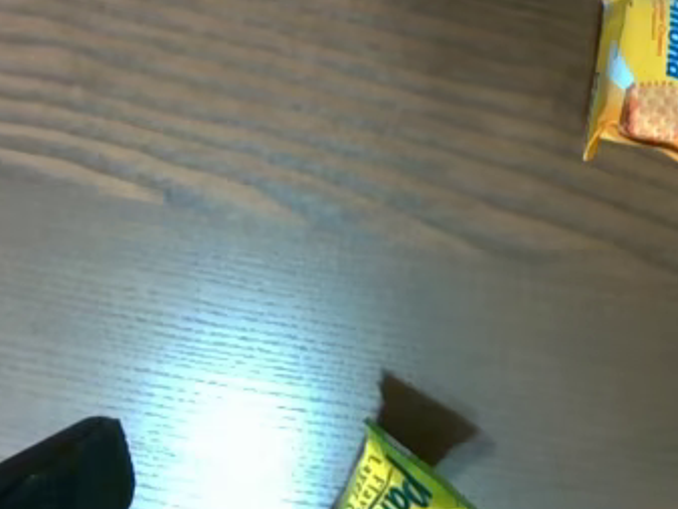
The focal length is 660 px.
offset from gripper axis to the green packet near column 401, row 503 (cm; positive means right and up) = -0.8, -13.2
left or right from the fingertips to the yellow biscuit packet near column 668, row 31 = right
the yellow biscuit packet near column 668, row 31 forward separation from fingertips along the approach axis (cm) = 18.0
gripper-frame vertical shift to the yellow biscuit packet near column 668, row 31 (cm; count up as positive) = 3.1
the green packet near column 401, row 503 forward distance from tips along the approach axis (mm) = 106
